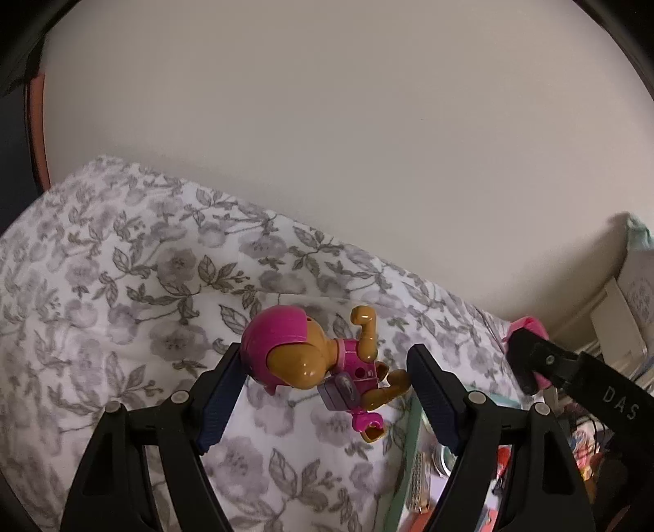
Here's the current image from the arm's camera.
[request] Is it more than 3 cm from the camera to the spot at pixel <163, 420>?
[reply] Yes.
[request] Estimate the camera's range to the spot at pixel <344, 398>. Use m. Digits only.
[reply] 0.097
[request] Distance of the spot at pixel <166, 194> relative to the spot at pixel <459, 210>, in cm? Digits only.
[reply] 53.7
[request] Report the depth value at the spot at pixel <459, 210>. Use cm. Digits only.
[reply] 37.2
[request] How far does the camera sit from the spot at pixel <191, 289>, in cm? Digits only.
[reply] 30.0
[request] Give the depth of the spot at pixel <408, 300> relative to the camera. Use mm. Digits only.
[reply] 408
